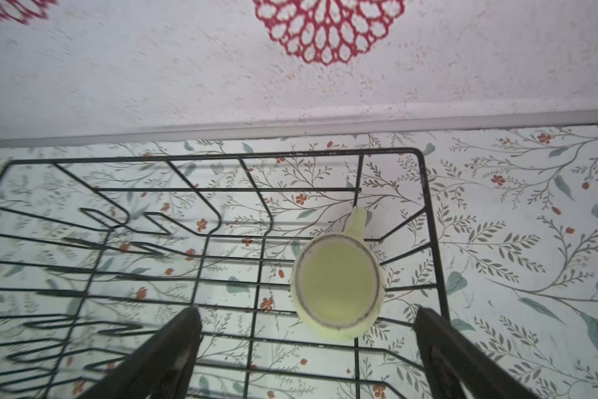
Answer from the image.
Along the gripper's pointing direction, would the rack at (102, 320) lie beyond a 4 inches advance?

yes

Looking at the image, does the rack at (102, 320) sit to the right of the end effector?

no

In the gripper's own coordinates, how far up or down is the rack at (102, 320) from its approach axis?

down 7.0 inches

